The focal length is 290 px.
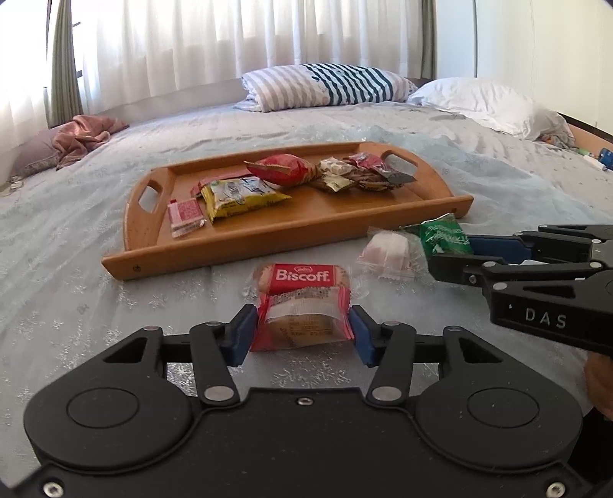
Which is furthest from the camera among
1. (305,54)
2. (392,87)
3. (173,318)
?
(305,54)

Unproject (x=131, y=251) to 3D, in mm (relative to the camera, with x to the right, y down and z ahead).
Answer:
(-145, 8, 205)

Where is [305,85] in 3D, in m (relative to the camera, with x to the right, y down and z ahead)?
(-0.006, -0.682, 1.116)

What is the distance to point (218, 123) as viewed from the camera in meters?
0.91

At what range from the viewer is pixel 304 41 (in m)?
1.38

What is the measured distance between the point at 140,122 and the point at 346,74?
113.9 centimetres

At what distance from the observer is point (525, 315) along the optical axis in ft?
0.31

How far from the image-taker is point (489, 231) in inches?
9.99

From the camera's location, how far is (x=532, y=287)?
9.6 cm

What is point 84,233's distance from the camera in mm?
275

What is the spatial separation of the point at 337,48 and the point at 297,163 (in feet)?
5.23

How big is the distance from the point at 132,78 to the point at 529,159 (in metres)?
1.83

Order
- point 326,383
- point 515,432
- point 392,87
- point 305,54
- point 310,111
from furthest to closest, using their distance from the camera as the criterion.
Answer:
point 305,54
point 392,87
point 310,111
point 326,383
point 515,432

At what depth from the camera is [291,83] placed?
1100mm

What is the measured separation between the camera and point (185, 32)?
117.3cm

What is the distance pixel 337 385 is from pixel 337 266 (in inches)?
3.83

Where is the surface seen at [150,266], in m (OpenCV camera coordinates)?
(-0.129, 0.021, 0.211)

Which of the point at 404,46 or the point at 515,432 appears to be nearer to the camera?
the point at 515,432

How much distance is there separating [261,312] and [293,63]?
5.543 ft

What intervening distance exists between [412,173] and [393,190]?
4.9cm

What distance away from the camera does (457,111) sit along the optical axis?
1068mm

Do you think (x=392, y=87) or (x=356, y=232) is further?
(x=392, y=87)

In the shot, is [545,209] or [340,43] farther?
[340,43]
